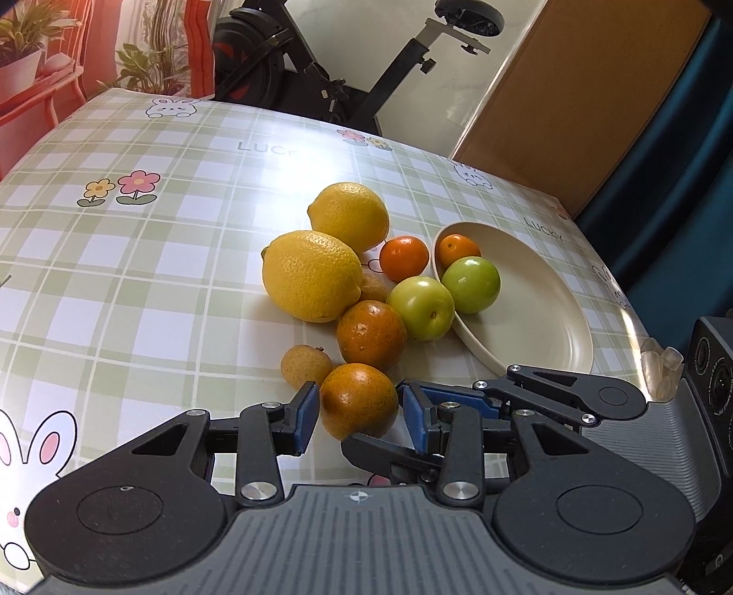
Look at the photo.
(1) Figure out whether the small brownish fruit at (357, 395) or the exercise bike is nearer the camera.
Solution: It's the small brownish fruit.
(2) Tell me how far into the scene the large lemon at (311, 273) sits, measured from the camera. Use mm.
Solution: 193 mm or so.
(3) Not the length, the width: how wide is the large lemon at (311, 273)? Use mm.
Solution: Around 60 mm across.
(4) I'd like to know the distance between the small brownish fruit at (357, 395) and the plate at (535, 323). Use mm.
Solution: Best guess: 243 mm.
